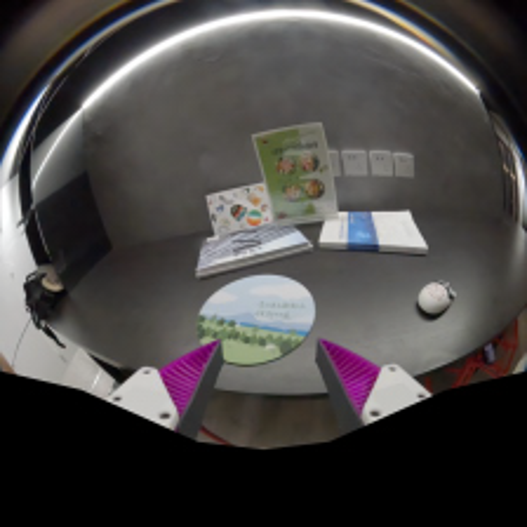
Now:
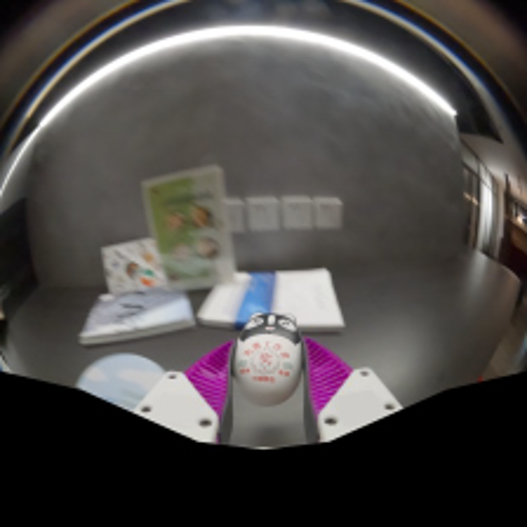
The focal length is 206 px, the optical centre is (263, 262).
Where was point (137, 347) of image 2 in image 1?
[264, 268]
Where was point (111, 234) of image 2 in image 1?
[212, 183]
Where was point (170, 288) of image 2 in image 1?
[277, 225]
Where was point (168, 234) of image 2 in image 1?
[278, 177]
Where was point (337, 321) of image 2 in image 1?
[423, 245]
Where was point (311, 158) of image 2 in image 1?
[386, 120]
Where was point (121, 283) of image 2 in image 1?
[226, 225]
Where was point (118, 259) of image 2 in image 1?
[224, 204]
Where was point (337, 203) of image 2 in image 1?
[409, 156]
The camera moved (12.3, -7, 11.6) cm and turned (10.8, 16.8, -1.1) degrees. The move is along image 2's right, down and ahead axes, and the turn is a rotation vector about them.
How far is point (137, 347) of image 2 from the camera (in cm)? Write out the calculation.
Same point in image 1: (264, 268)
Lens distortion: too large to triangulate
Estimated depth: about 34.0 cm
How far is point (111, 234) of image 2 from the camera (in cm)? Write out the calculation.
Same point in image 1: (212, 183)
Lens distortion: too large to triangulate
Estimated depth: about 53.6 cm
